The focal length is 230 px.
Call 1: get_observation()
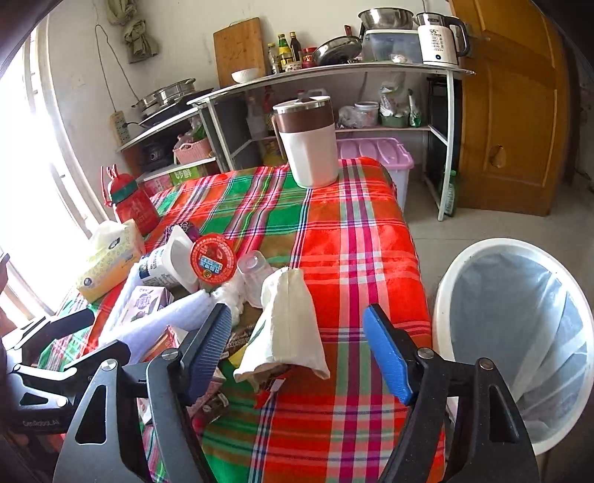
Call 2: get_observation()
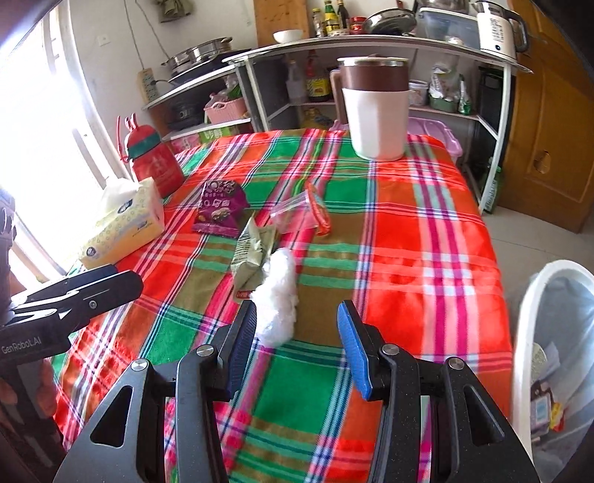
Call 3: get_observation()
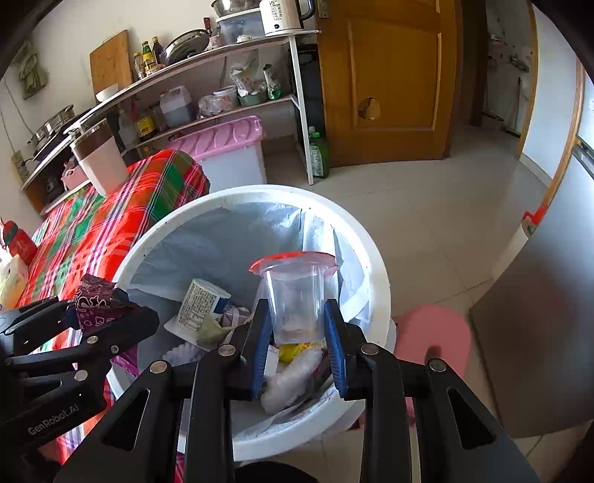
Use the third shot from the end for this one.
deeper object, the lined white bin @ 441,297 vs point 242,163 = point 242,163
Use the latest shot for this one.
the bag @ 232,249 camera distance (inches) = 10.2
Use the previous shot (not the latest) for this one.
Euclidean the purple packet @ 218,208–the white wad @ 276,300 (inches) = 4.9
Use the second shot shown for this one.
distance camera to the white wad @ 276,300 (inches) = 5.3
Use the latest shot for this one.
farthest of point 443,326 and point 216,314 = point 443,326
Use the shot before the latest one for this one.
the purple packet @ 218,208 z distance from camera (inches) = 8.5
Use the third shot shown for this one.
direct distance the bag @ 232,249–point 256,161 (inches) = 28.1
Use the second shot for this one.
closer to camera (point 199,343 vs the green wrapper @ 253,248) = point 199,343
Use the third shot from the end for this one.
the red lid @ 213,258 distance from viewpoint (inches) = 7.9
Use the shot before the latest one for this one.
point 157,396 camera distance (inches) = 2.4
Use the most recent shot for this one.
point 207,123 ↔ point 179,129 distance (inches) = 6.1
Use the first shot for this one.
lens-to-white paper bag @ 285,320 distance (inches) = 5.0
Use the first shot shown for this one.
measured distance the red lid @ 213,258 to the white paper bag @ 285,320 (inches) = 4.2
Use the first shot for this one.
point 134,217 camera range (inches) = 13.4
